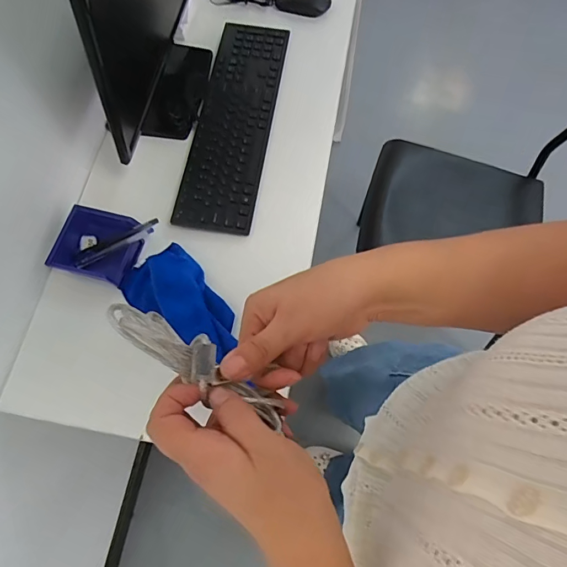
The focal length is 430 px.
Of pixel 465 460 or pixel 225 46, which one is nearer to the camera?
pixel 465 460

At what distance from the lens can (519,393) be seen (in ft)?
0.69

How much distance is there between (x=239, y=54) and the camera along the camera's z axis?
77.3cm

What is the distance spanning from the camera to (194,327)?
595mm

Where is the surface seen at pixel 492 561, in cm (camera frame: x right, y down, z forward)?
(8.6, 11.4, 17.6)

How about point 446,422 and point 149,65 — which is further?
point 149,65

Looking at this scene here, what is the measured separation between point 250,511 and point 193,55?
2.578 ft

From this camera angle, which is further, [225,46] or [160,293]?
[225,46]

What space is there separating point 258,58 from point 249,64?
22 mm

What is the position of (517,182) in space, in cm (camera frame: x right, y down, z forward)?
(57.7, -25.0, 106.2)

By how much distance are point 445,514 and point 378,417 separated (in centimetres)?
22.5

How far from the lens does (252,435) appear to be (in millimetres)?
247

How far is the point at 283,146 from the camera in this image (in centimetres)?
108.0

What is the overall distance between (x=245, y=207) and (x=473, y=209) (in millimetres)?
677

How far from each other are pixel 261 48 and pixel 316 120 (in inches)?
10.63

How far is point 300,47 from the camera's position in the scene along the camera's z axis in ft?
2.87

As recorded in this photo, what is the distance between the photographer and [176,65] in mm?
763

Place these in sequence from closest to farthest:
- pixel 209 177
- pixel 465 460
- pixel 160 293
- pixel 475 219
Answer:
1. pixel 465 460
2. pixel 160 293
3. pixel 209 177
4. pixel 475 219

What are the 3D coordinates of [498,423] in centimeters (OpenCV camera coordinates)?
(10.6, 6.9, 21.1)

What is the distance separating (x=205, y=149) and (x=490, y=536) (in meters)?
0.65

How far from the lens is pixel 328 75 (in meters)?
0.92

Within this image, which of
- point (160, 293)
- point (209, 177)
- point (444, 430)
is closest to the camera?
point (444, 430)

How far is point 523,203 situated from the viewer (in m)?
1.07
